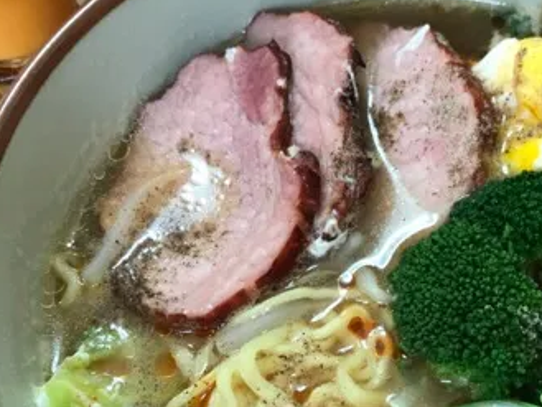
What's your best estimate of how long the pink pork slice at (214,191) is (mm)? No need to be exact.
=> 66 mm, roughly.
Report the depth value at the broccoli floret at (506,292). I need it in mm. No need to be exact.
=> The camera is 321 mm from the broccoli floret at (506,292).
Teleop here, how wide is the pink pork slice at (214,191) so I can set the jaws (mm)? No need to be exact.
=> Around 45 mm, I'd say.
